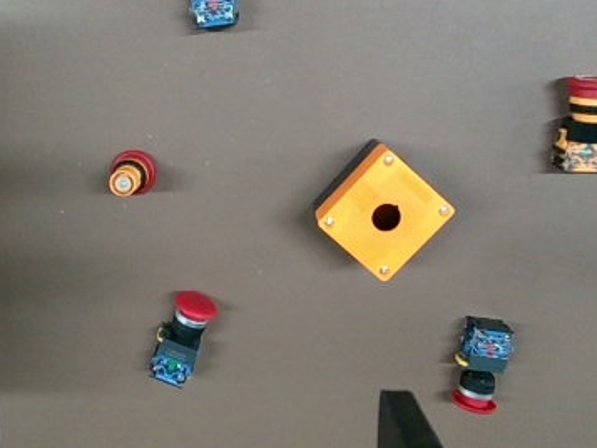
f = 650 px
The surface at x=228, y=412 or the orange cube located at x=383, y=216: which one is nearer the camera? the orange cube located at x=383, y=216
how far apart the orange cube located at x=383, y=216 and the surface at x=442, y=320 5.4 inches
Calculate the distance from the surface at x=42, y=336 to the surface at x=459, y=191. 15.3 inches
how far away is the surface at x=151, y=316 from the camera in this shot 22.6 inches
How far does the surface at x=104, y=338 lie from the point of view of this shot? 22.8 inches
